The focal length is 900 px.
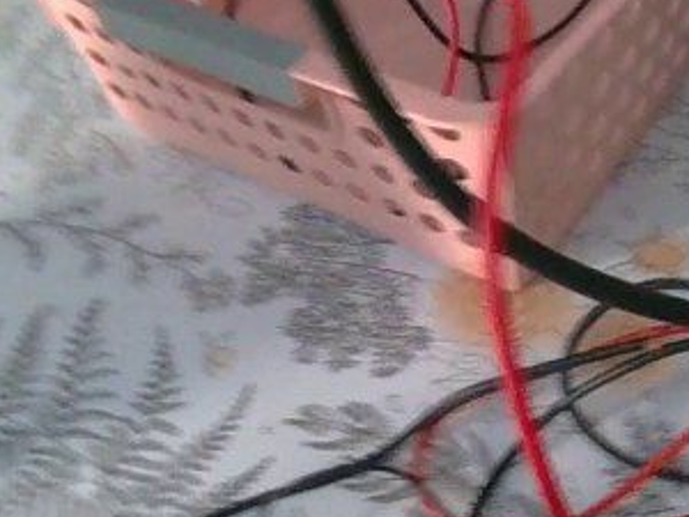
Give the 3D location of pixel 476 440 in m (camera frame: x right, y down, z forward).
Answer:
(0.038, 0.052, 0.252)

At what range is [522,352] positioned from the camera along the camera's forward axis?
26.8 centimetres

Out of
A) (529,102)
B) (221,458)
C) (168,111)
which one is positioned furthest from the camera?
(168,111)

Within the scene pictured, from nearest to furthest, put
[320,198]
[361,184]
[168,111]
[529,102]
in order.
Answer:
1. [529,102]
2. [361,184]
3. [320,198]
4. [168,111]

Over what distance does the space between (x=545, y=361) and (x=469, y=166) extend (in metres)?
0.064

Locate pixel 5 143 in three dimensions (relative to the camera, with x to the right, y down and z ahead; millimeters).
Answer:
(-138, -46, 393)

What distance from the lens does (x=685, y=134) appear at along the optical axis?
311 millimetres

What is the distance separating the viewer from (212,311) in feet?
1.009

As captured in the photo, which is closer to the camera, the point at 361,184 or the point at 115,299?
the point at 361,184

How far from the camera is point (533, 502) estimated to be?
236 mm

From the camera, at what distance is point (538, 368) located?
26.1 centimetres

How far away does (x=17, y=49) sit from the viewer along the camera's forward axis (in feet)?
1.440

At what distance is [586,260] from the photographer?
0.285 metres

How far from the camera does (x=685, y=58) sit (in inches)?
12.30

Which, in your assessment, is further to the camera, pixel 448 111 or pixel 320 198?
pixel 320 198

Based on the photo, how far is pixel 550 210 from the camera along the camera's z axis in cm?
27.0

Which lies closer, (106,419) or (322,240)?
(106,419)

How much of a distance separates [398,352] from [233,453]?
0.059 m

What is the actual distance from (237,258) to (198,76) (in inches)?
2.43

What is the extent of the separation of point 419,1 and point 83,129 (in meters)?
0.149

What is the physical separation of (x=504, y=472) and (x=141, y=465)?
11.0 centimetres

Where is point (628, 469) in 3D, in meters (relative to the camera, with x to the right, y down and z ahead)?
(0.078, 0.058, 0.235)

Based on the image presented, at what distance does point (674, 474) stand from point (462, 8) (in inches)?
8.78
